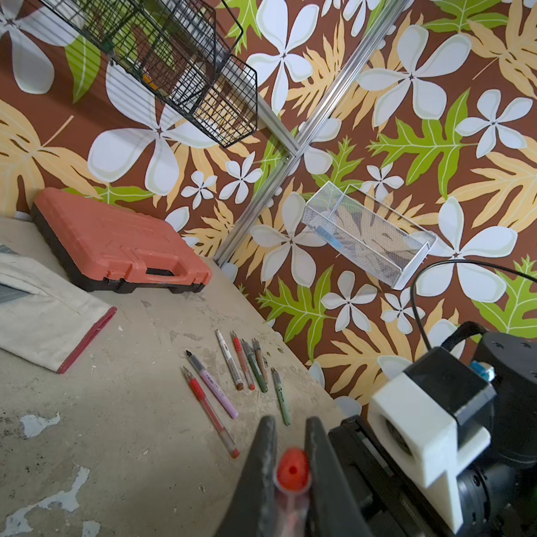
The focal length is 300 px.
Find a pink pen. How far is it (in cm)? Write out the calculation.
Location: (193, 360)
Edges: (187, 350), (236, 417)
Size in pixels = sqrt((236 - 187)**2 + (417 - 350)**2) = 83 px
Physical size ~ 12.2 cm
Depth = focal length * physical size / size in pixels = 300 * 12.2 / 83 = 44.1 cm
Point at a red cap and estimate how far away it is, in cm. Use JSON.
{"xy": [292, 472], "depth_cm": 7.3}
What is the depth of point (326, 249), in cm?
81.9
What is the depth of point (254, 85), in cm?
62.4
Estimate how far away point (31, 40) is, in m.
0.380
